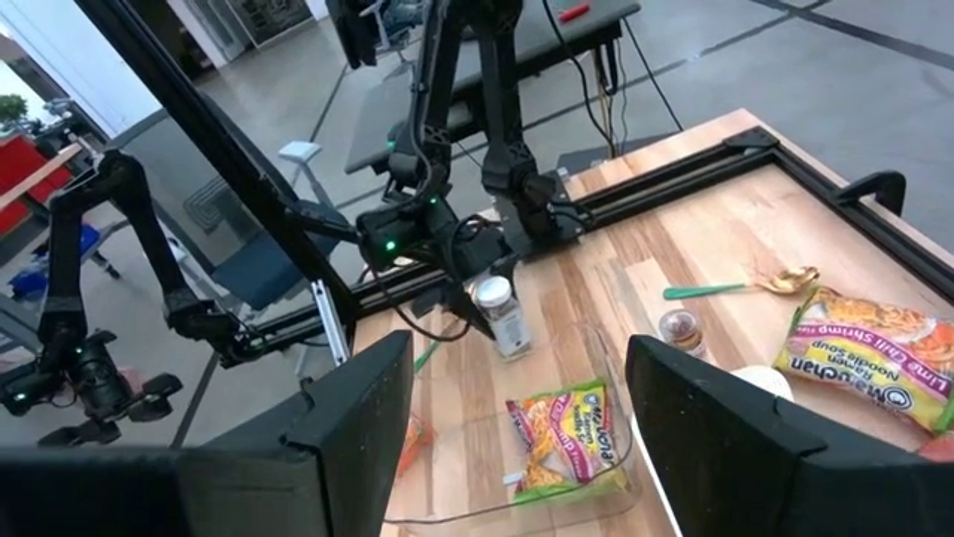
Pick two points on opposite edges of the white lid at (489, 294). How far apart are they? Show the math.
Actual span ~ 4.5 cm
Edge pixels: (476, 301), (508, 285)
Span in pixels = sqrt((508 - 476)**2 + (301 - 285)**2) = 36 px
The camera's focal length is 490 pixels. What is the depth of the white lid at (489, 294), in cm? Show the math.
Depth = focal length * actual span / span in pixels = 490 * 4.5 / 36 = 61.2 cm
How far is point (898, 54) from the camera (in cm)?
224.2
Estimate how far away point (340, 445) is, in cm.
6.4
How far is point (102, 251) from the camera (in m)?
4.192
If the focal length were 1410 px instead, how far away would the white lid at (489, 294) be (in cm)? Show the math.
Depth = focal length * actual span / span in pixels = 1410 * 4.5 / 36 = 176.2 cm
